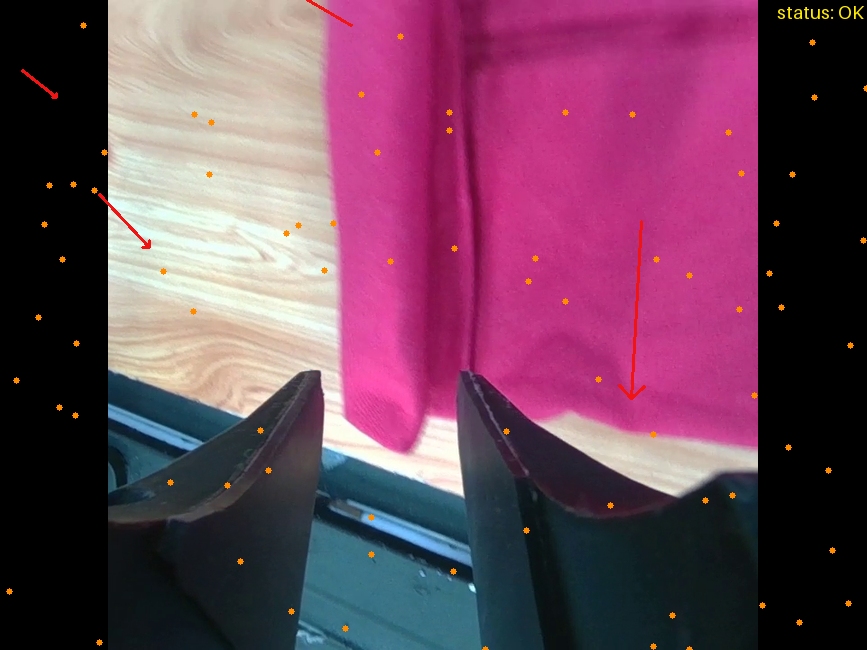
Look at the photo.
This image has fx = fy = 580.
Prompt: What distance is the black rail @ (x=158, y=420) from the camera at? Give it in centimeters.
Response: 31.4 centimeters

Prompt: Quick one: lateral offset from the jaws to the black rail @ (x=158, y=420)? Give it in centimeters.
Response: Left: 12.5 centimeters

